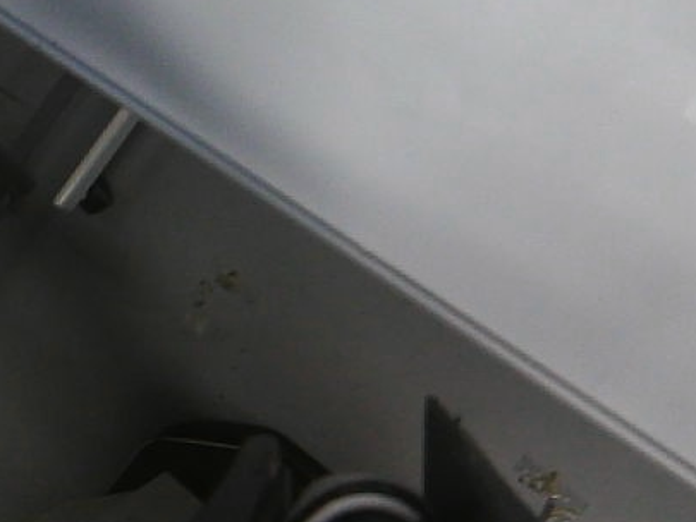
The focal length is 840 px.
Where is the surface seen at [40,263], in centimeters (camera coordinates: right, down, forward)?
(-48.1, 0.4, 132.7)

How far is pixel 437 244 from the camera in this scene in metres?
0.46

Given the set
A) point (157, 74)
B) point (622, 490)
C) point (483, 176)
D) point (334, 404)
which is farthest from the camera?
point (334, 404)

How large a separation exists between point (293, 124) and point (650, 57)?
21.7 cm

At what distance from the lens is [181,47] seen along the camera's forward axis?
0.50 m

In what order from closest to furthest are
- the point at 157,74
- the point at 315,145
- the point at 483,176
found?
1. the point at 483,176
2. the point at 315,145
3. the point at 157,74

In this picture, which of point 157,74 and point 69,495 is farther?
point 69,495

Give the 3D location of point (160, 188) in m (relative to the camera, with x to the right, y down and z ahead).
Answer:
(-0.292, -0.114, 1.320)

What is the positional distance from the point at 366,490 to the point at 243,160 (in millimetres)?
456

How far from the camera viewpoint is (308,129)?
46.8cm

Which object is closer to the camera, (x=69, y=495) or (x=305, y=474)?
(x=305, y=474)

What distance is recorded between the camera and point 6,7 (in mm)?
601

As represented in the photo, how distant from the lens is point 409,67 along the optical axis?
0.39 meters

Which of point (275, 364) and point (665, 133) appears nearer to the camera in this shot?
point (665, 133)

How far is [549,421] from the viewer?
3.685 ft

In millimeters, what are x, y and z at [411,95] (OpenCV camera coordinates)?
(30, -78, 400)

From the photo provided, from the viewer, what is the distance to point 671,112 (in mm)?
318

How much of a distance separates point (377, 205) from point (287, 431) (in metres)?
0.78

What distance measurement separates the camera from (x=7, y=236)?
4.425 ft

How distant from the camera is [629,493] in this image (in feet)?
3.54

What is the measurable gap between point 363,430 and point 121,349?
0.39 m

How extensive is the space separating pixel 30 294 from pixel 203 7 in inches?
38.47

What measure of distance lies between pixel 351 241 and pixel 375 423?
70.3 cm
